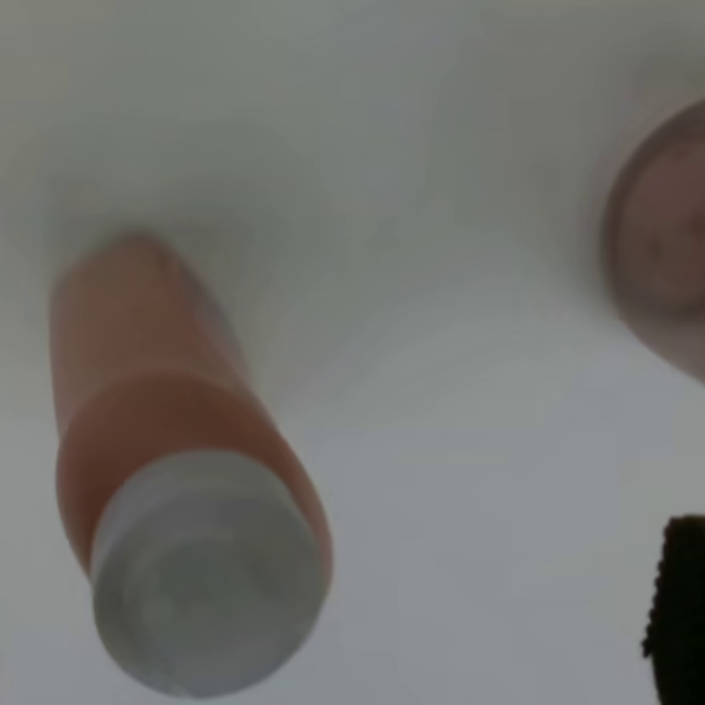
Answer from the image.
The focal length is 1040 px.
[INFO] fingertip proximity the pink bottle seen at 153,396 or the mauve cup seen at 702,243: the pink bottle
